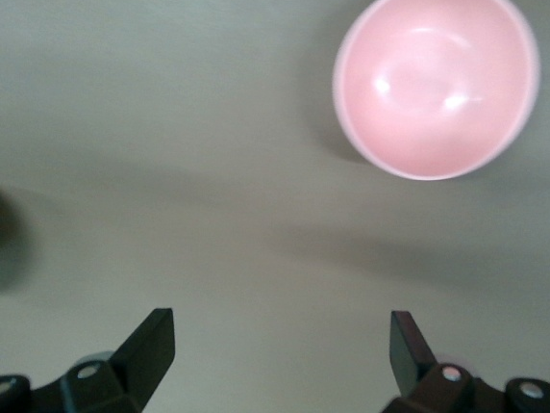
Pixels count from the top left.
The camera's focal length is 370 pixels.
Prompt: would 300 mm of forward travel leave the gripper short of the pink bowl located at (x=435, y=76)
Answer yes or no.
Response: no

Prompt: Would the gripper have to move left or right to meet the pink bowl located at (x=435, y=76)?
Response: right

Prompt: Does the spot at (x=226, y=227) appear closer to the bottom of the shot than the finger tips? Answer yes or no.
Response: no

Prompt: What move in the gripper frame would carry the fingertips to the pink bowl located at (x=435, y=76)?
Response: 113 mm to the right; 129 mm up; 149 mm forward

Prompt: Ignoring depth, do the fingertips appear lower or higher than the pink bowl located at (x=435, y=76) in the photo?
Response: lower

